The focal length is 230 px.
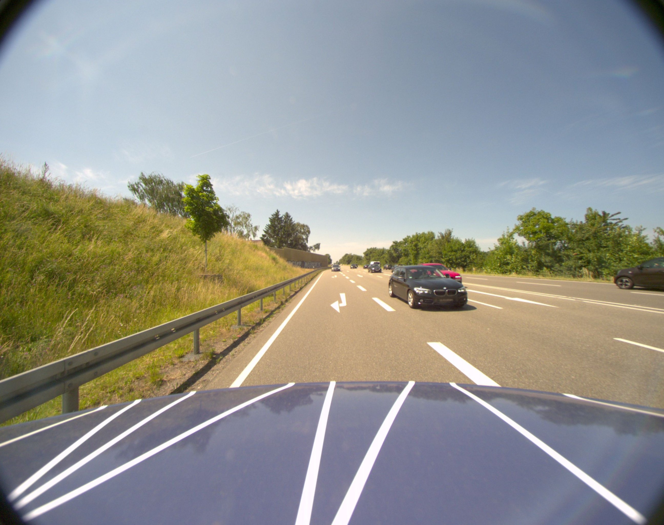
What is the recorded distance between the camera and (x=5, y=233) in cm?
634

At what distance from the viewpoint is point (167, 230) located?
44.0 ft

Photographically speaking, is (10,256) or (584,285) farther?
(584,285)

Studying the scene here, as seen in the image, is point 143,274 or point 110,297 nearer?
point 110,297

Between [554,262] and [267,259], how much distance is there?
98.9ft

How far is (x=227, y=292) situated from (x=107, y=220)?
241 inches

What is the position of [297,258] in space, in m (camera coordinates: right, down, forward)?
(-8.63, -1.59, 56.40)

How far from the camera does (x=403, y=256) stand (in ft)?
253

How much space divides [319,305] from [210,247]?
32.1ft

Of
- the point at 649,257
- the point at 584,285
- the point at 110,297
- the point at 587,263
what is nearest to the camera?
the point at 110,297

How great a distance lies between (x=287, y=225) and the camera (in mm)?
69686

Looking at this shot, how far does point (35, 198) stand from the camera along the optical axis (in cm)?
837

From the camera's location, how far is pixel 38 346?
459 cm

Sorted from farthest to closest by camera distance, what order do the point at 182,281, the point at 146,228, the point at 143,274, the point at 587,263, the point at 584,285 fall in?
the point at 587,263 > the point at 584,285 > the point at 146,228 > the point at 182,281 > the point at 143,274

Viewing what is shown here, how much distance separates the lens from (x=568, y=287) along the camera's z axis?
43.1 ft

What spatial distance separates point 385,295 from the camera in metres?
11.4

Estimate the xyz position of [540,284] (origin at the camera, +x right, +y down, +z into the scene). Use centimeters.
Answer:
(1340, 125, 1509)

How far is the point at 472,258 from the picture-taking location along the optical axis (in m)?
36.9

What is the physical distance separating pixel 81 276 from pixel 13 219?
2.64 metres

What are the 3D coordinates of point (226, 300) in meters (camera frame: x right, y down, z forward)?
(-4.22, 1.38, 9.17)

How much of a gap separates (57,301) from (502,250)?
35131mm

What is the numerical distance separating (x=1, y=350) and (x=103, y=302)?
237 cm

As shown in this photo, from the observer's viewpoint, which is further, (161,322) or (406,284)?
(406,284)
